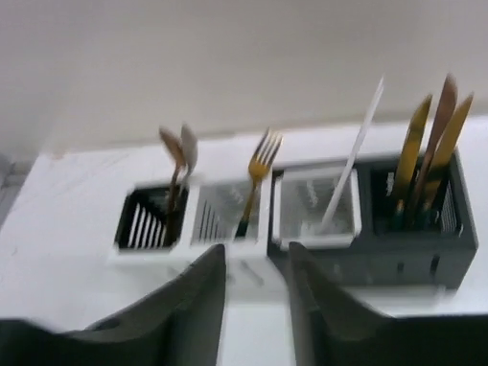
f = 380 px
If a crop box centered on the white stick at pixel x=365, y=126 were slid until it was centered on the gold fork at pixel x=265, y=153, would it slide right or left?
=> left
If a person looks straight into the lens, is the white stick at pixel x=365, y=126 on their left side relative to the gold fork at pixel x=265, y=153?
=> yes
